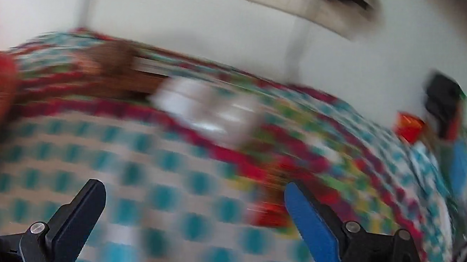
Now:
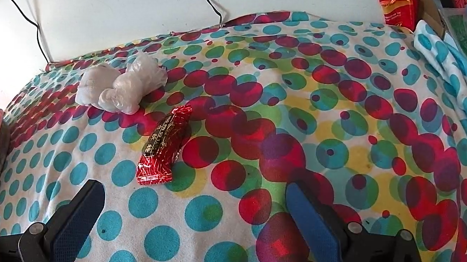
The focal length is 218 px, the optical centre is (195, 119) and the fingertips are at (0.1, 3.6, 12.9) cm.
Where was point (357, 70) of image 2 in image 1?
[378, 166]
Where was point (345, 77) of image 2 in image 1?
[372, 170]
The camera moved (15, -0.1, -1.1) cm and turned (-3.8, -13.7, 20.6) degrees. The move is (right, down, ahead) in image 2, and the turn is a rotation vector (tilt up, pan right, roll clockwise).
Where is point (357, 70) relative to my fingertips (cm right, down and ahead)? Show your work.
In image 1: (378, 166)
Lens distortion: too large to triangulate
Depth ≈ 16.3 cm
Right of the camera ≈ 15.7 cm
Down from the camera ≈ -4.7 cm
Offset = (right, down, depth) - fingertips = (15.7, -4.7, 16.3) - (0.1, 3.6, 12.9) = (15.6, -8.3, 3.4) cm
Between the fingers? no
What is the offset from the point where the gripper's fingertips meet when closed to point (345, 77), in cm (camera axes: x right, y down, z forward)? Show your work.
In image 1: (372, 170)
Lens distortion: too large to triangulate
Depth ≈ 16.2 cm
Right of the camera ≈ 13.7 cm
Down from the camera ≈ -3.8 cm
Offset = (right, down, depth) - fingertips = (13.7, -3.8, 16.2) - (0.1, 3.6, 12.9) = (13.6, -7.4, 3.3) cm
Between the fingers? no
